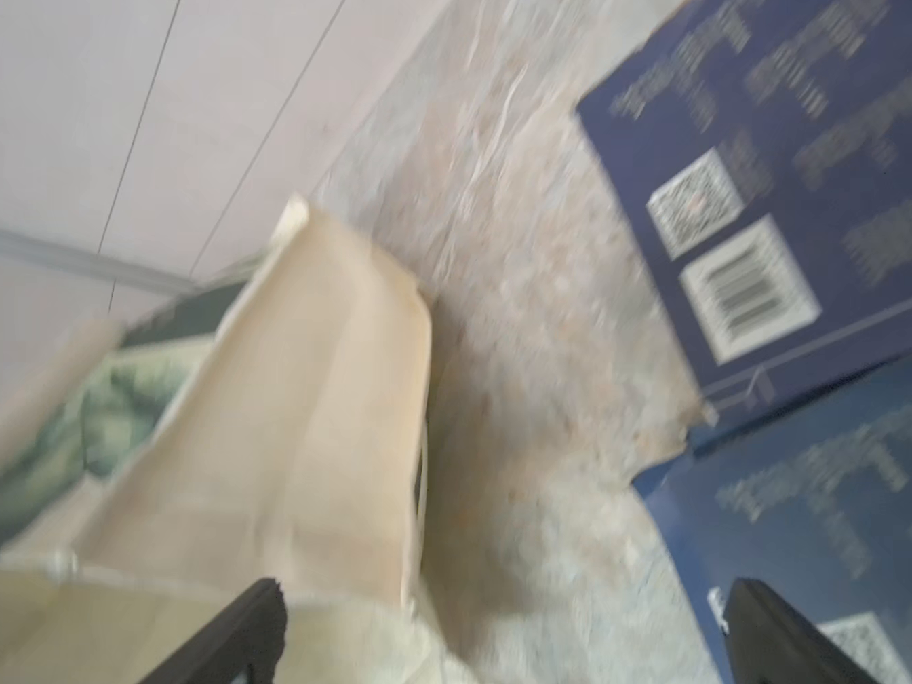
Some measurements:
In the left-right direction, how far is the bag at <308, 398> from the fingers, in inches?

Left by 4.0 inches.

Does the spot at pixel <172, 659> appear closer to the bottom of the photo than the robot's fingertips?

Yes.

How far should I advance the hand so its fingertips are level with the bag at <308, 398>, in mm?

About 127 millimeters.

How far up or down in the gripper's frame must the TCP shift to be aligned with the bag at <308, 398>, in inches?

Down by 1.7 inches.

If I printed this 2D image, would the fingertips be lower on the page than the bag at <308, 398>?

Yes.

